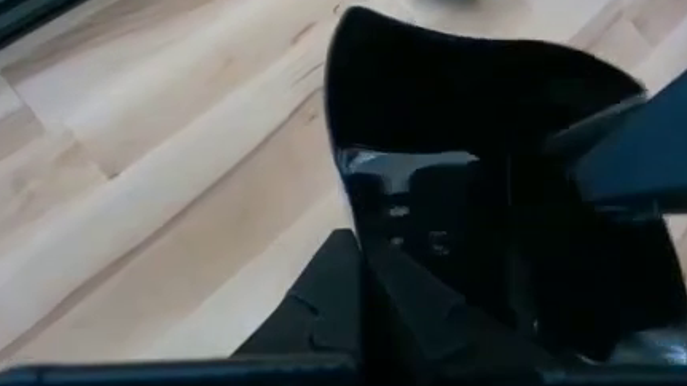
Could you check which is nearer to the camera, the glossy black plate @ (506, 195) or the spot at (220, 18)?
The glossy black plate @ (506, 195)

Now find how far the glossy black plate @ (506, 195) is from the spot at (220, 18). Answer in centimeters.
24.6 cm

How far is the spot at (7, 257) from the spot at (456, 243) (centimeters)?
24.7 cm

